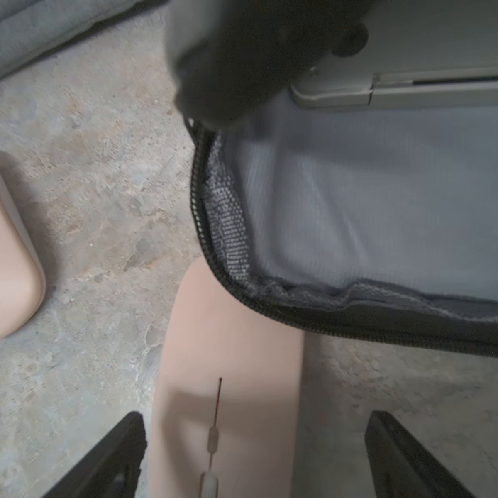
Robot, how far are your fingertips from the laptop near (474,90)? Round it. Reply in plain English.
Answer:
Close to 14 centimetres.
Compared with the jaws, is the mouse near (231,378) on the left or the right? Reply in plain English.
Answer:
Left!
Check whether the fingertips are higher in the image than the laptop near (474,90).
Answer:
No.
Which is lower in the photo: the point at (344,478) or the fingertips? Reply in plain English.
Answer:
In the photo, the point at (344,478) appears lower than the fingertips.
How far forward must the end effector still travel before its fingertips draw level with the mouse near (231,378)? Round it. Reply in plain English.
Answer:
About 1 centimetre.
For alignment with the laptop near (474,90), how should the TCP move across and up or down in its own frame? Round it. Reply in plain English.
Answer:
Shift 8 centimetres to the right and 9 centimetres up.
